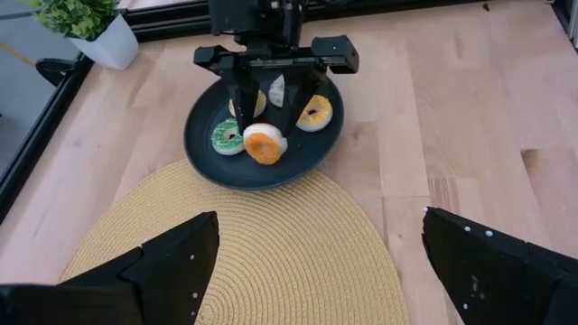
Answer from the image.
**Left or right: which way must the jaws travel to line up with the black plate at <203, 154>?**
Left

**remaining end effector advance to the black plate at <203, 154>?**
Approx. 23.8 cm

